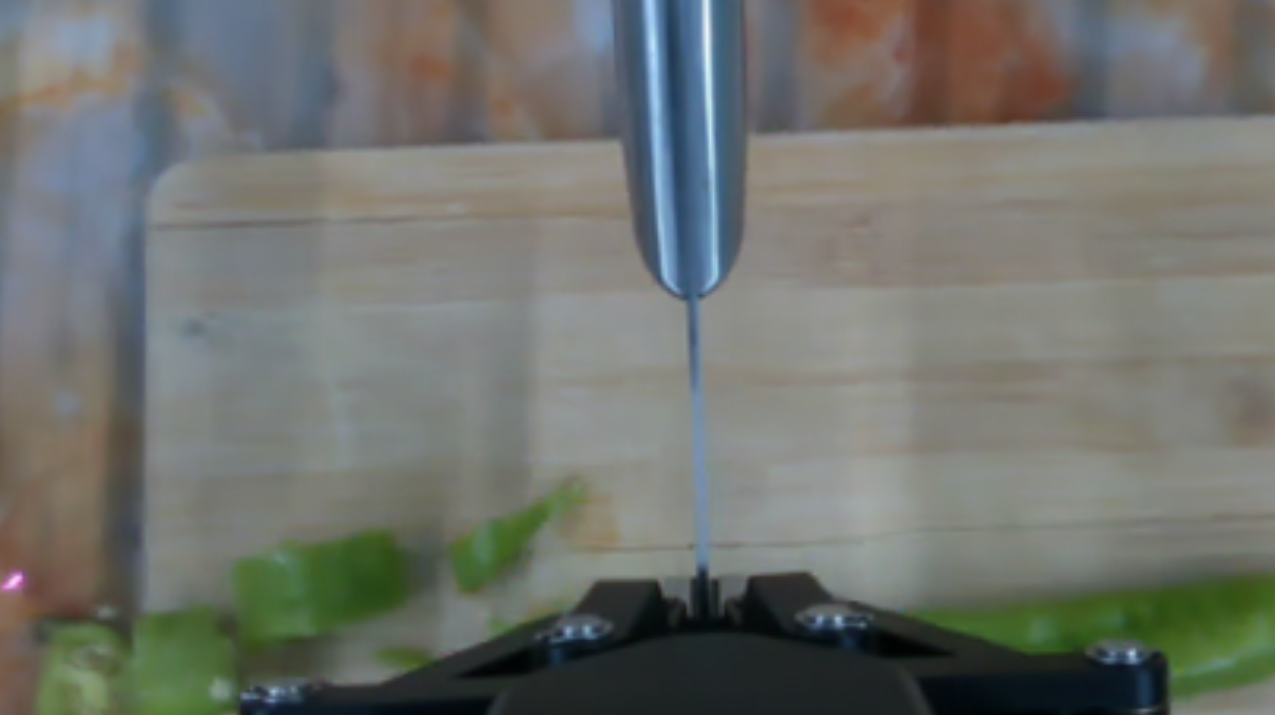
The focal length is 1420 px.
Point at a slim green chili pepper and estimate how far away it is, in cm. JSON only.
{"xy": [491, 552], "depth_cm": 34.0}
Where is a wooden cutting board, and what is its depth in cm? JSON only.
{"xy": [1124, 352], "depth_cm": 34.3}
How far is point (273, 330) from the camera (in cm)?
34.9
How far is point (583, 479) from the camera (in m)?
0.345
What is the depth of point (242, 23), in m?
0.374
